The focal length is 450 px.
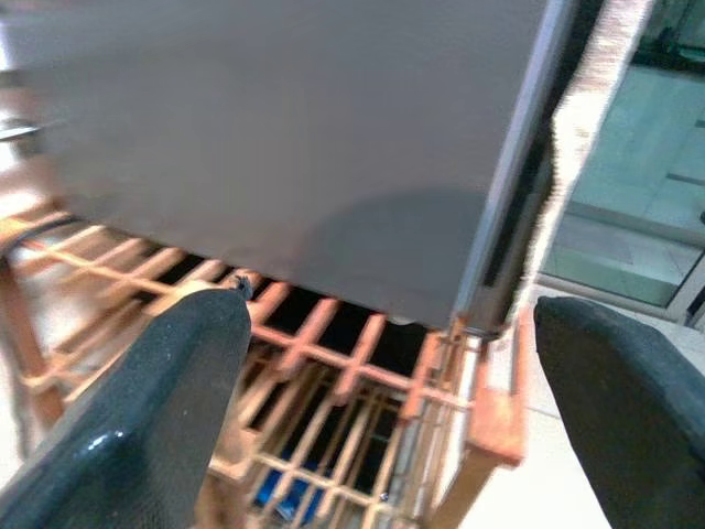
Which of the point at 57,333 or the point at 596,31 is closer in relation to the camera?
the point at 596,31

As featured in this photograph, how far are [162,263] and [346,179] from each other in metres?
0.202

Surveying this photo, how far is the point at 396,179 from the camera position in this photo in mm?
290

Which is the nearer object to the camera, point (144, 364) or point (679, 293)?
point (144, 364)

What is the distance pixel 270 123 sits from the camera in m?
0.302

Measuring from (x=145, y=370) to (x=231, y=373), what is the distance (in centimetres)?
2.8

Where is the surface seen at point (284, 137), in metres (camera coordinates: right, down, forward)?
(-0.046, -0.088, 0.303)

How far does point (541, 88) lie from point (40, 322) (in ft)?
1.588

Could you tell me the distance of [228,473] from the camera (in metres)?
0.442

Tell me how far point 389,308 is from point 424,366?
0.195 ft

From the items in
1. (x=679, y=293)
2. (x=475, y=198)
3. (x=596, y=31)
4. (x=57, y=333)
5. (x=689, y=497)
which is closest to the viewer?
(x=689, y=497)

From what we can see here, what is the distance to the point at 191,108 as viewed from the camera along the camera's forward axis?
317 mm

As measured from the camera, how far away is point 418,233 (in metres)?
0.306

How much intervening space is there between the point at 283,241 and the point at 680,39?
1.327 metres

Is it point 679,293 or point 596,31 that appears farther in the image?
point 679,293

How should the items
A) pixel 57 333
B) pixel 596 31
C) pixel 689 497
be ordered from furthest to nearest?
pixel 57 333 → pixel 596 31 → pixel 689 497

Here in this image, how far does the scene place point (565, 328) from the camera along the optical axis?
0.290 feet

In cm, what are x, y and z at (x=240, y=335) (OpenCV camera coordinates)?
(-2.3, 1.4, 9.3)

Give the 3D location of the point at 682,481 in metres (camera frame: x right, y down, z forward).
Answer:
(0.045, 0.029, 0.061)

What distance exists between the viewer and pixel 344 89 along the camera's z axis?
0.891 feet

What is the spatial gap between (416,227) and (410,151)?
0.172 feet

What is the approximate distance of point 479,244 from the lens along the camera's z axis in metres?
0.293

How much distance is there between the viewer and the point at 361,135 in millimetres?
283
